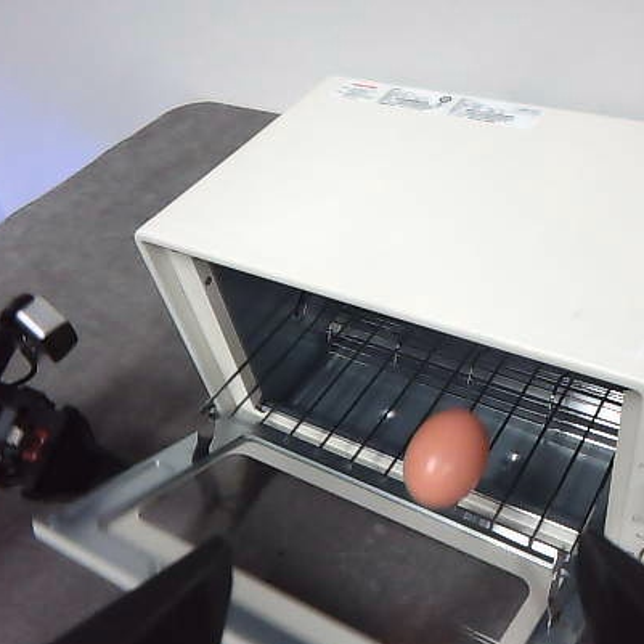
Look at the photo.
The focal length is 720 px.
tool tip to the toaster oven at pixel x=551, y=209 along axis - 29.0 cm
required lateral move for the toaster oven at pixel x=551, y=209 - right
